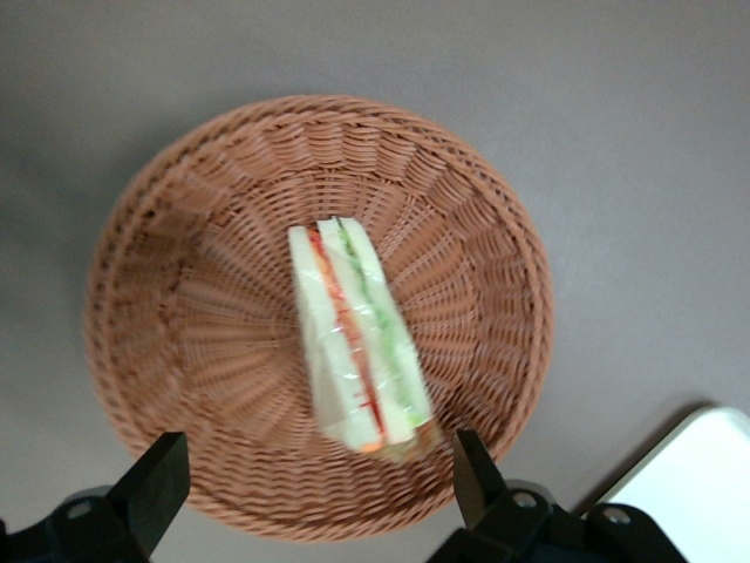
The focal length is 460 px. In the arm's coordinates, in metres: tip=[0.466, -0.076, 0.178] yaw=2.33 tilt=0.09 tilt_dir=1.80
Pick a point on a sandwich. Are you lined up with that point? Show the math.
Sandwich: at (355, 338)
Where the gripper would land: (342, 355)
Gap right in the picture ≈ 0.008 m
Gap up in the picture ≈ 0.007 m
Picture right, in the arm's axes = (cos(yaw), sin(yaw)) = (cos(2.33), sin(2.33)) = (-0.688, 0.725)
Picture up, in the arm's axes = (-sin(yaw), cos(yaw)) = (-0.725, -0.688)
Move = gap right × picture right + gap up × picture up = 0.008 × (-0.688, 0.725) + 0.007 × (-0.725, -0.688) = (-0.011, 0.001) m
Target = tip + move = (0.466, -0.076) + (-0.011, 0.001) = (0.455, -0.075) m
Distance to move = √((-0.011)² + 0.001²) = 0.011 m
Lined up (within 0.02 m)? 0.011 < 0.02, so yes
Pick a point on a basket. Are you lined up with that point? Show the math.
Basket: at (188, 318)
Where the gripper would land: (342, 355)
Gap right in the picture ≈ -0.106 m
Gap up in the picture ≈ 0.000 m
Picture right, in the arm's axes = (cos(yaw), sin(yaw)) = (cos(2.33), sin(2.33)) = (-0.688, 0.725)
Picture up, in the arm's axes = (-sin(yaw), cos(yaw)) = (-0.725, -0.688)
Move = gap right × picture right + gap up × picture up = -0.106 × (-0.688, 0.725) + 0.000 × (-0.725, -0.688) = (0.073, -0.077) m
Target = tip + move = (0.466, -0.076) + (0.073, -0.077) = (0.539, -0.153) m
Distance to move = √(0.073² + (-0.077)²) = 0.106 m
Lined up (within 0.02 m)? 0.106 ≥ 0.02, so no
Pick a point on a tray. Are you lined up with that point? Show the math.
Tray: at (693, 488)
Where the gripper would land: (342, 355)
Gap right in the picture ≈ 0.305 m
Gap up in the picture ≈ -0.177 m
Picture right, in the arm's axes = (cos(yaw), sin(yaw)) = (cos(2.33), sin(2.33)) = (-0.688, 0.725)
Picture up, in the arm's axes = (-sin(yaw), cos(yaw)) = (-0.725, -0.688)
Move = gap right × picture right + gap up × picture up = 0.305 × (-0.688, 0.725) + (-0.177) × (-0.725, -0.688) = (-0.082, 0.343) m
Target = tip + move = (0.466, -0.076) + (-0.082, 0.343) = (0.384, 0.267) m
Distance to move = √((-0.082)² + 0.343²) = 0.353 m
Lined up (within 0.02 m)? 0.353 ≥ 0.02, so no
